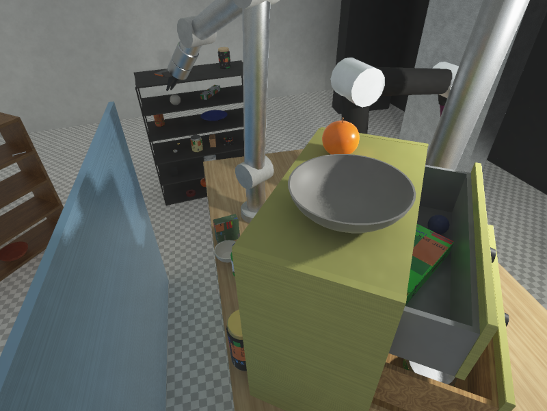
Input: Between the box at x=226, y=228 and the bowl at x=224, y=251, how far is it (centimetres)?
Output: 7.1 centimetres.
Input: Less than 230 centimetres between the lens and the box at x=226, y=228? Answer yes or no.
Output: Yes.
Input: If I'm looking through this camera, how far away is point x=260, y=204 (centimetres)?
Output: 117.3 centimetres.
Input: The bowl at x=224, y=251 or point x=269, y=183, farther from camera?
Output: Point x=269, y=183.
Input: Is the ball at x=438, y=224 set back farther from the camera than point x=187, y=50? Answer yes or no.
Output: No.
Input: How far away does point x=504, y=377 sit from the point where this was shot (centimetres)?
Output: 48.9 centimetres.
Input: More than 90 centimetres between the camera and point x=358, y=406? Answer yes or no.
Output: No.
